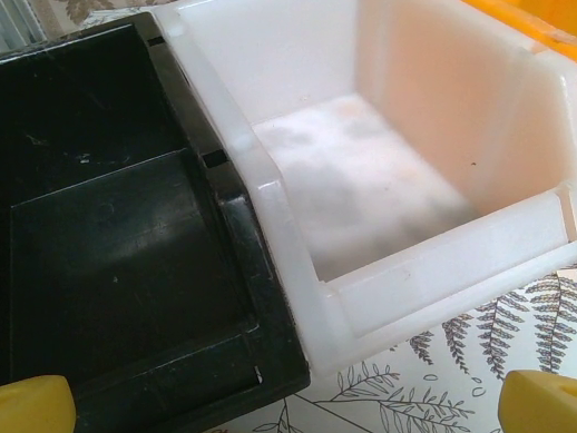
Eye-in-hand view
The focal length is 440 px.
the point at [269, 186]-the point at [410, 225] closer to camera: point at [269, 186]
the point at [410, 225]–the point at [344, 357] distance (m): 0.093
viewer distance to the point at [344, 357] (m): 0.137
depth at the point at [355, 432] (m): 0.150
the point at [294, 345] depth value (m): 0.131
depth to the point at [116, 119] (m): 0.233
depth to the point at [397, 190] (m): 0.226
